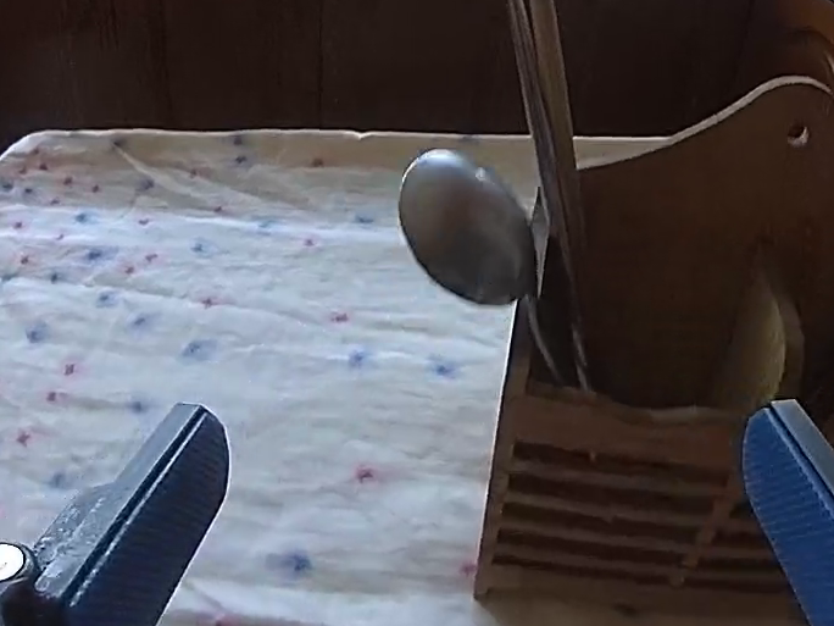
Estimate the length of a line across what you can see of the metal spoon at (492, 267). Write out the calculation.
True span ~ 2.2 cm
Edges: (466, 299), (531, 222)
Span in the image = sqrt((531 - 466)**2 + (299 - 222)**2) = 101 px
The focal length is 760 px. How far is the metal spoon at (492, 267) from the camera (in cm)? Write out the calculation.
Distance = focal length * true span / span in the image = 760 * 2.2 / 101 = 16.6 cm
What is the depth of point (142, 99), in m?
1.20
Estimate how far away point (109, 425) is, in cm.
29.2
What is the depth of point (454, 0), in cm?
116.5
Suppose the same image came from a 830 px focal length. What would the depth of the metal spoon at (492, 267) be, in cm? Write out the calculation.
Distance = focal length * true span / span in the image = 830 * 2.2 / 101 = 18.1 cm
